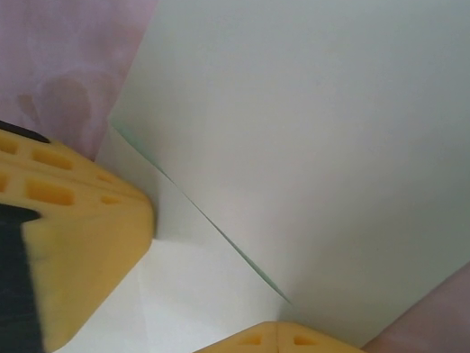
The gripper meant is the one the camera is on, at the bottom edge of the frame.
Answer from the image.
Operator: Where do I need to move, side to side and up and down, to be pointing at the paper at (x=365, y=132)? (Unit: inches)
Robot: 0.7 in to the right, then 2.1 in up.
Operator: Camera-to-paper at (x=365, y=132) range? (Unit: inches)
Robot: About 2.9 in.
